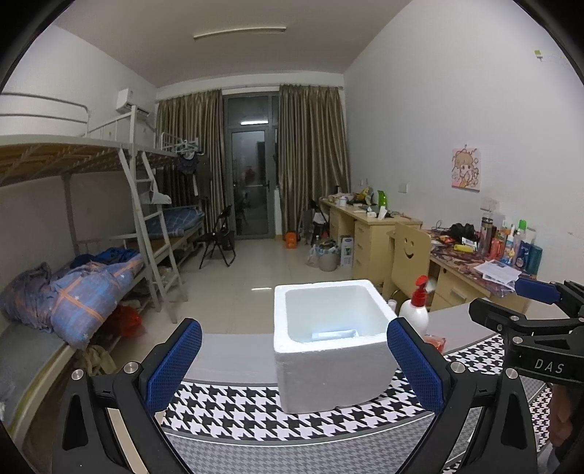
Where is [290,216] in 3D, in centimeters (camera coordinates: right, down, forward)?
(-5.8, -63.2, 371.7)

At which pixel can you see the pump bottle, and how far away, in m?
[414,310], 0.337 m

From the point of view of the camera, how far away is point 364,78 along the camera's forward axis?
236.5 cm

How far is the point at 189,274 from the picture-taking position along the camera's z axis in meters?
2.57

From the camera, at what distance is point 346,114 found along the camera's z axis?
3.28 meters

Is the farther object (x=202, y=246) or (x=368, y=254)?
(x=202, y=246)

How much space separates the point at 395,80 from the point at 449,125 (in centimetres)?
102.4

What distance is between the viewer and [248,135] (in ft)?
11.23

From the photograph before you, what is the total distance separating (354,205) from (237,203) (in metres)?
2.05

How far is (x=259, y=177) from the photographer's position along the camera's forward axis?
12.043ft

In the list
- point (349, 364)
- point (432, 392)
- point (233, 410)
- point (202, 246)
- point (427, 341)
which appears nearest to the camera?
point (432, 392)

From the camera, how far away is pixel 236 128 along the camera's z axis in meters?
3.34

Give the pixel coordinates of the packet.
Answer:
(436, 343)

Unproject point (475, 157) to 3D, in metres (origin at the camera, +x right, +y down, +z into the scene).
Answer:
(1.242, -0.662, 1.054)

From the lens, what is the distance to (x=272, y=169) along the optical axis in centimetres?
362.7

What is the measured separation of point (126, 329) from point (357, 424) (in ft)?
5.60

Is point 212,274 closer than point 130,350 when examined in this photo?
No

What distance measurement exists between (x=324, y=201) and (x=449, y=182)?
6.521 feet

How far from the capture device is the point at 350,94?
9.630ft
